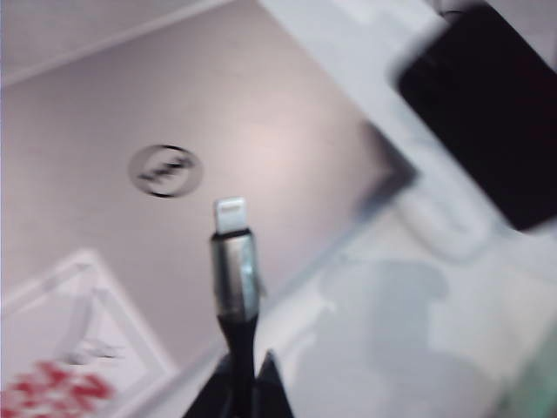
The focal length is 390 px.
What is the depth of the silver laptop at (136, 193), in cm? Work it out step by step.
Physical size ≈ 26.7 cm
Endpoints: (21, 283), (310, 59)
Size in pixels = √((310 - 21)² + (283 - 59)²) = 366 px
Depth = focal length · physical size / size in pixels = 390 · 26.7 / 366 = 28.5 cm
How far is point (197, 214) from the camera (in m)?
0.258
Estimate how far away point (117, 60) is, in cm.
29.3
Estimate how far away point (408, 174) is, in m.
0.315
